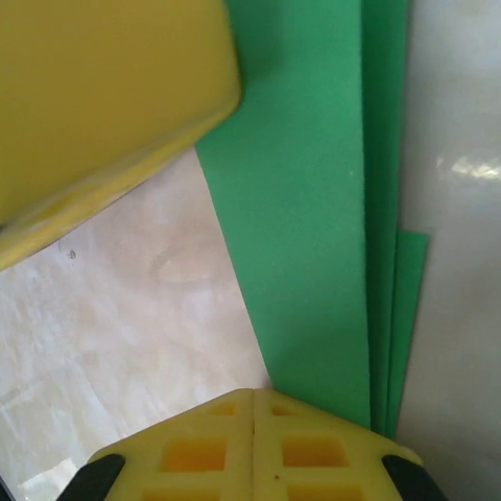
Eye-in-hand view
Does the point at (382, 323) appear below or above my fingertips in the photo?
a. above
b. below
a

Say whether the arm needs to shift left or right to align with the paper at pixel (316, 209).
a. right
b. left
a

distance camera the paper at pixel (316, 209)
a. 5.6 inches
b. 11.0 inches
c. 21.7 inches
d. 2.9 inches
d

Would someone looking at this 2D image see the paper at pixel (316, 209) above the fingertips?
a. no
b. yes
b

